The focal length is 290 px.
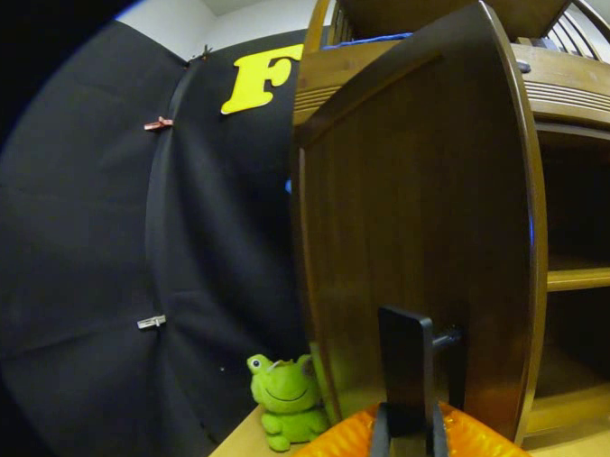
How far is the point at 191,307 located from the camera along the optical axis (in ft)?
2.971

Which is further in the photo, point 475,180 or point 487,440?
point 475,180

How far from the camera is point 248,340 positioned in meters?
0.879

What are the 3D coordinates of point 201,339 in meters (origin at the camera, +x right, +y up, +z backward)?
(-0.387, -0.399, -0.897)

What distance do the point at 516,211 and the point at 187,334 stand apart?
41.01 inches

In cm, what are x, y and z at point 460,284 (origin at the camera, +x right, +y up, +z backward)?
(7.0, -2.8, -11.4)

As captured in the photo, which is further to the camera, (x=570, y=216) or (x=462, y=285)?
(x=570, y=216)

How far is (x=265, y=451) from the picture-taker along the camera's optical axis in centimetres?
43.6

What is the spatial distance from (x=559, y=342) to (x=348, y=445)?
0.742 metres

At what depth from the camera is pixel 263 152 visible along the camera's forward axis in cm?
86.4

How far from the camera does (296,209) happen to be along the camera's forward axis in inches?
13.84

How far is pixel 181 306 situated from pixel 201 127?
0.679 m

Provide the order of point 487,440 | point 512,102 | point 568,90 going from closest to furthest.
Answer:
point 487,440
point 512,102
point 568,90

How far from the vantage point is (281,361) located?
503mm

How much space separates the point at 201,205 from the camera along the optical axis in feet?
2.996

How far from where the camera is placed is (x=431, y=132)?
0.434 feet

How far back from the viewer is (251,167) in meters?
0.873

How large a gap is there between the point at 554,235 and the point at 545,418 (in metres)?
0.465

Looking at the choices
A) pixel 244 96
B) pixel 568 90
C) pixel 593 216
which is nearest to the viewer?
pixel 568 90

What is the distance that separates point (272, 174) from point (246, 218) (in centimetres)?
16.3

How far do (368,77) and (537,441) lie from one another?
0.661 m

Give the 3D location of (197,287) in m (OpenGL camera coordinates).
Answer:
(-0.373, -0.198, -0.908)

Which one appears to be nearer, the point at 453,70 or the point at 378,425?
the point at 378,425
